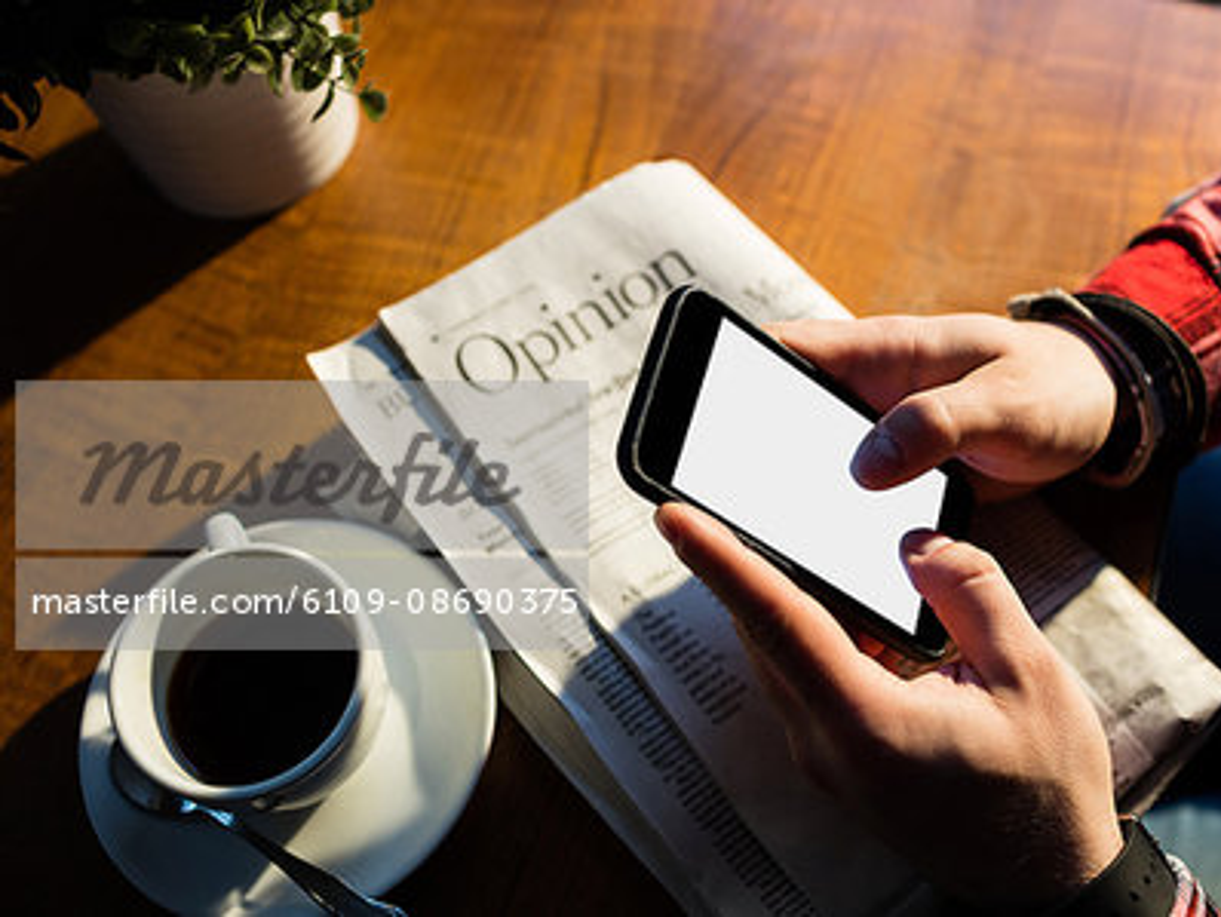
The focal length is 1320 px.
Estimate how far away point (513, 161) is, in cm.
53.7
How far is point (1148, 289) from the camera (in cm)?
48.6
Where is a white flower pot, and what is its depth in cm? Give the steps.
Location: (225, 139)
Edge pixels: (102, 124), (348, 154)
Size in pixels = sqrt((348 - 102)**2 + (154 - 124)**2) = 248 px
True size ~ 9.0 cm
Depth = focal length * true size / size in pixels = 1320 * 9.0 / 248 = 47.9 cm
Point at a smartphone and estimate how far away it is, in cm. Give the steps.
Location: (780, 467)
Edge pixels: (651, 341), (946, 636)
Size in pixels = sqrt((946 - 651)**2 + (636 - 341)**2) = 417 px
True size ~ 13.8 cm
Depth = focal length * true size / size in pixels = 1320 * 13.8 / 417 = 43.7 cm
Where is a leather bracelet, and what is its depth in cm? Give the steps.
Location: (1136, 378)
Edge pixels: (1084, 292), (1182, 464)
Size in pixels = sqrt((1182 - 1084)**2 + (464 - 292)**2) = 198 px
True size ~ 7.2 cm
Depth = focal length * true size / size in pixels = 1320 * 7.2 / 198 = 48.0 cm
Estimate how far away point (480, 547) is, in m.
0.462
